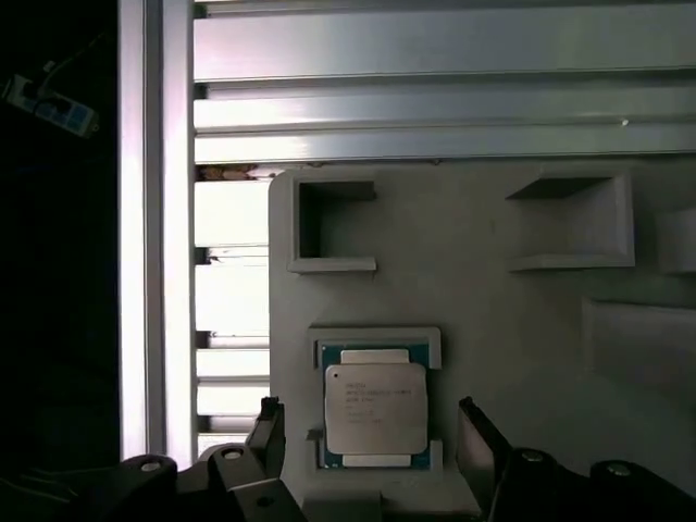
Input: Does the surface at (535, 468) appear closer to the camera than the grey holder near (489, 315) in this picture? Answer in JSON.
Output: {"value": true}
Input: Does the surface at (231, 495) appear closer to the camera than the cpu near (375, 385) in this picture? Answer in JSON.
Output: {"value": true}
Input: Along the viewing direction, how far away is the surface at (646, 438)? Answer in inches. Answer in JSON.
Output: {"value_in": 7.5}
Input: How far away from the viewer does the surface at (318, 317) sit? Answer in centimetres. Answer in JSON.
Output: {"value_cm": 19.5}
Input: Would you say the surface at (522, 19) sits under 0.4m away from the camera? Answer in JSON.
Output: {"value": true}
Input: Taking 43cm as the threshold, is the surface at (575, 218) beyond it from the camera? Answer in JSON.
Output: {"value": false}
